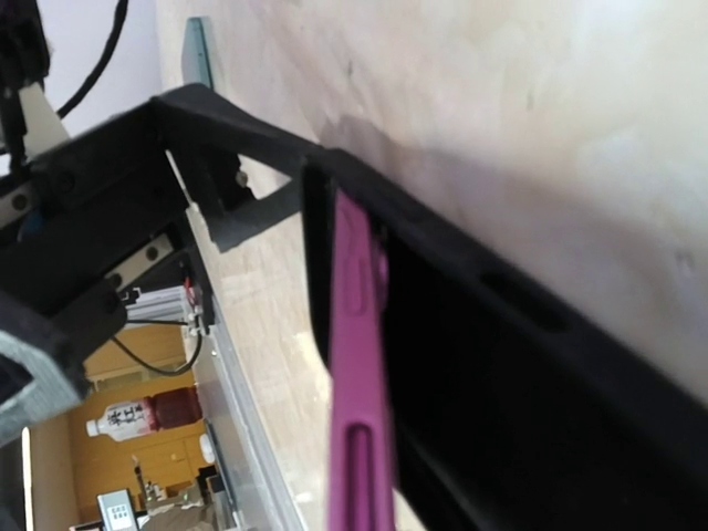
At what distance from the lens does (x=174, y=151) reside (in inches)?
8.31

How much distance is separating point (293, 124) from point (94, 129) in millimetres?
72

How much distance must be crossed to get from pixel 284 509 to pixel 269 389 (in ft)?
0.357

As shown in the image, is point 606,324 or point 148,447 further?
point 148,447

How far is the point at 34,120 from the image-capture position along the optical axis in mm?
181

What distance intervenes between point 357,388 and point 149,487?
12.524 feet

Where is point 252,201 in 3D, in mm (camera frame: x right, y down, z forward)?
(-35, -23, 202)

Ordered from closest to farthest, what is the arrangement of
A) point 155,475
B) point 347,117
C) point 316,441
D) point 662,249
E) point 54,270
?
point 662,249 < point 347,117 < point 54,270 < point 316,441 < point 155,475

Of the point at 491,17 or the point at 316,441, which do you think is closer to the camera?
the point at 491,17

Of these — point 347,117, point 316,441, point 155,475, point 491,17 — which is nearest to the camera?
point 491,17

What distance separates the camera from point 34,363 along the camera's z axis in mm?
110

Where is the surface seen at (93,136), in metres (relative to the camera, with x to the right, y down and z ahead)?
(-0.090, -0.046, 0.186)

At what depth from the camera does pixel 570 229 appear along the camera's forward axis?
86 mm

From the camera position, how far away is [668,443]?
6.6cm

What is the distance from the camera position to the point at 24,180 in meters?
0.182

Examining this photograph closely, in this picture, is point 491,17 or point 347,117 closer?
point 491,17

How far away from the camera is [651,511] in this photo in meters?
0.076

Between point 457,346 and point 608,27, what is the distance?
69 mm

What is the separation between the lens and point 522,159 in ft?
0.307

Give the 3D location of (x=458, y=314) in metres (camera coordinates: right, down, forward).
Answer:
(0.022, 0.010, 0.113)

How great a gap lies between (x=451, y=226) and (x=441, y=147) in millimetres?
17

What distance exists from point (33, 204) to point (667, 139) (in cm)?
19.2

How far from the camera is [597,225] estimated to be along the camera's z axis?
0.080 meters
